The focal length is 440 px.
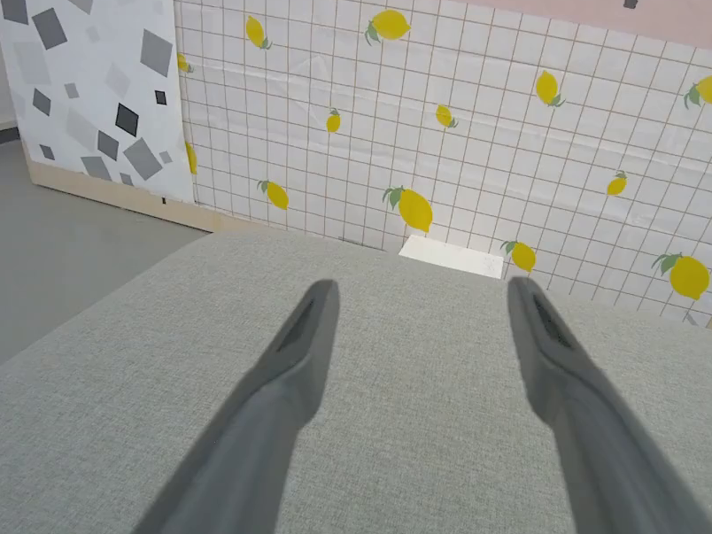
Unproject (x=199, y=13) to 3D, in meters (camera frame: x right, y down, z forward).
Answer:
(-0.321, -0.524, 0.912)

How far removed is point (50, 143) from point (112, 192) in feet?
0.678

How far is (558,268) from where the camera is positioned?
90.2 centimetres

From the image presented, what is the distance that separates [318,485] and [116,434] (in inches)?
4.74

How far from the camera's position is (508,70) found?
761mm

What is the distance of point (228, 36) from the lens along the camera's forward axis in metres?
0.914

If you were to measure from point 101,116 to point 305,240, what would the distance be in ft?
3.049

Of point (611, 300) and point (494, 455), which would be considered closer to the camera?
point (494, 455)

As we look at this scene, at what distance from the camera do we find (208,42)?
93.7 cm

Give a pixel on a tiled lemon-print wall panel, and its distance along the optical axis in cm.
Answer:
(462, 117), 82.7 cm

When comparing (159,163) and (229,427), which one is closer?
(229,427)

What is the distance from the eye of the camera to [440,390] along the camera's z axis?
0.940 ft

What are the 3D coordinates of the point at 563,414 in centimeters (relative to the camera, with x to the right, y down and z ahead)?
(3.6, 2.6, 7.1)

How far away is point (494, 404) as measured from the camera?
0.914 ft

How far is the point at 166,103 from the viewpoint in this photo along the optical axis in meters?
1.044

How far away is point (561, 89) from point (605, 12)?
136mm

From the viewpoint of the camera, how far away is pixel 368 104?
88.0cm

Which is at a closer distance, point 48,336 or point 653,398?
point 653,398
